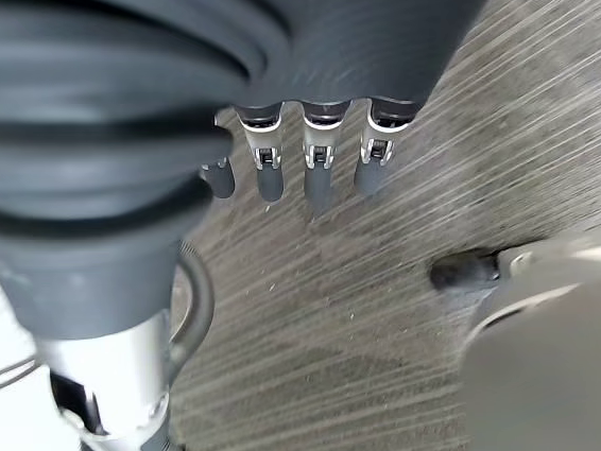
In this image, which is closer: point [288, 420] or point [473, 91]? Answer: point [473, 91]
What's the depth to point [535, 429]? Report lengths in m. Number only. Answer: 0.191
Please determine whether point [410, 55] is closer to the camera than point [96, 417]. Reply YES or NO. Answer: NO
